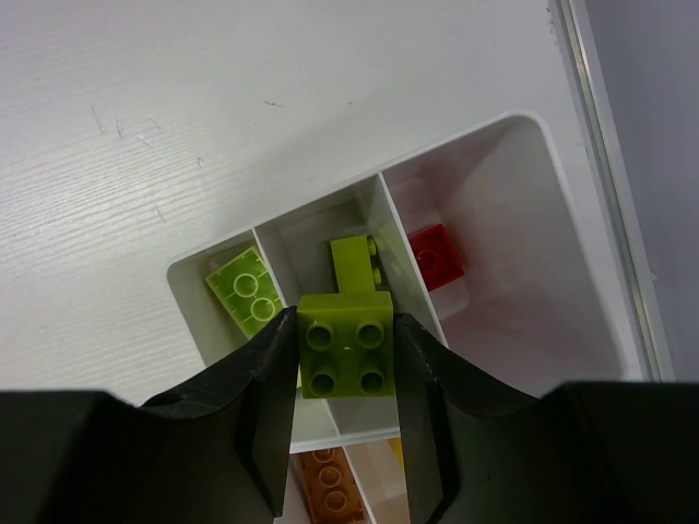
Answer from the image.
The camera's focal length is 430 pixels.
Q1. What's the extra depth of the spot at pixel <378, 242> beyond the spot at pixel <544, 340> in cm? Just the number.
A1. 4.6

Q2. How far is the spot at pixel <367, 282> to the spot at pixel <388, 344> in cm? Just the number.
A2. 9.0

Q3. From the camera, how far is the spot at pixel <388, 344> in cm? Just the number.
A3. 13.8

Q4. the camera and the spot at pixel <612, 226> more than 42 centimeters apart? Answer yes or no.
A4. No.

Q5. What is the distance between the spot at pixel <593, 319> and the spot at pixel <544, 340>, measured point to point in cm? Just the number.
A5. 3.9

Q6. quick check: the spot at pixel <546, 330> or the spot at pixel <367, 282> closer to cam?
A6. spot at pixel <546, 330>

